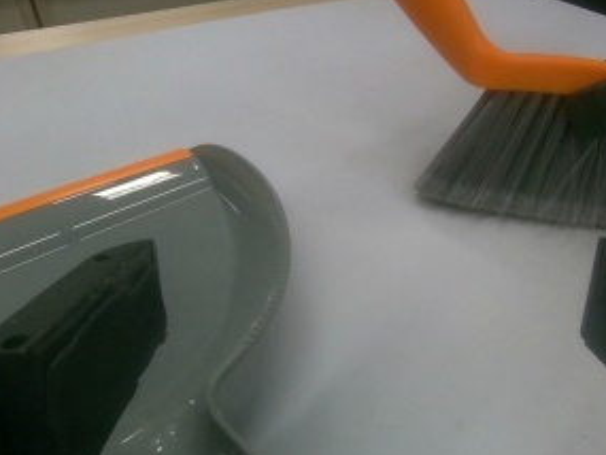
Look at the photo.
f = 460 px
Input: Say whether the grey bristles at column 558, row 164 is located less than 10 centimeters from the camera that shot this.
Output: Nope.
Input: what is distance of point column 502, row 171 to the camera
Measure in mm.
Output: 226 millimeters.
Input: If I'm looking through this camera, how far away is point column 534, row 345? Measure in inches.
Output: 7.1 inches.
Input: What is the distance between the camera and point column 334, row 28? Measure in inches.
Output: 16.5 inches.
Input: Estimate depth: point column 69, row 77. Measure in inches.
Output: 12.4 inches.
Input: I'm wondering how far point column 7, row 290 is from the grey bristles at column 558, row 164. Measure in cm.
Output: 24.9 centimeters.
